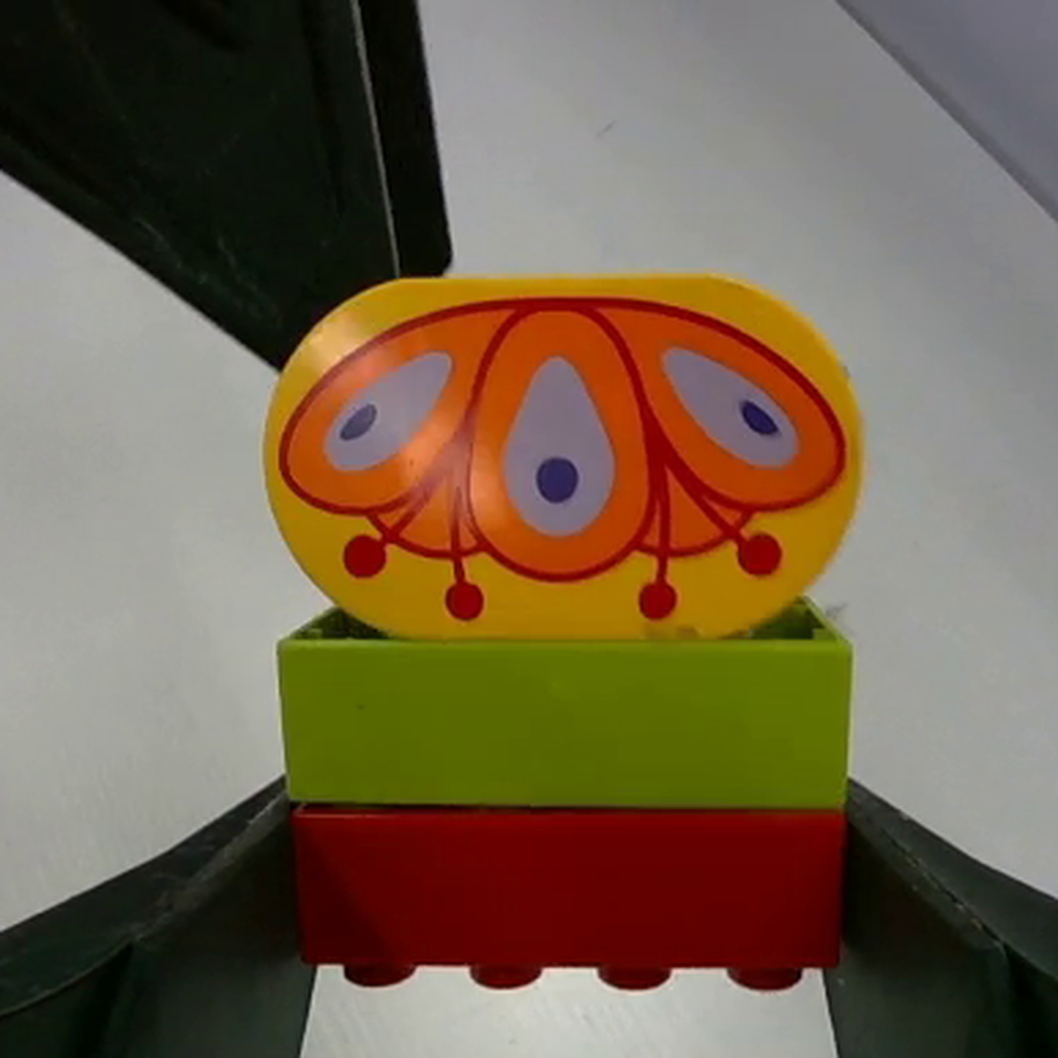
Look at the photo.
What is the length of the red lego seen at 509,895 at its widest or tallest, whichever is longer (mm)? close to 62 mm
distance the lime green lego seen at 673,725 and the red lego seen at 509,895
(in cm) Around 2.8 cm.
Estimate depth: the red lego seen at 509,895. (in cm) Its depth is about 12.3 cm.
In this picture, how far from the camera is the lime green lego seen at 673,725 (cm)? It's roughly 11.6 cm from the lens.
